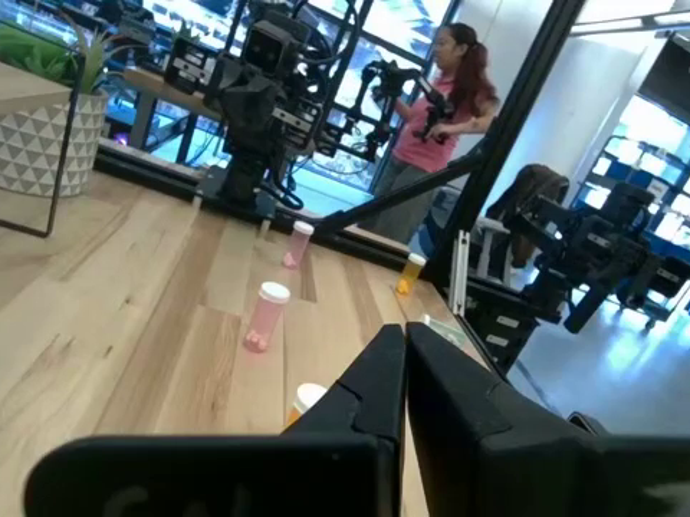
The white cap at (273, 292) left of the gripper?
yep
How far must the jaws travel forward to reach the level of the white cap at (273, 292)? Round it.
approximately 28 centimeters
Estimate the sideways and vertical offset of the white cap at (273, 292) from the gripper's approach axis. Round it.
left by 9 centimeters, then down by 11 centimeters
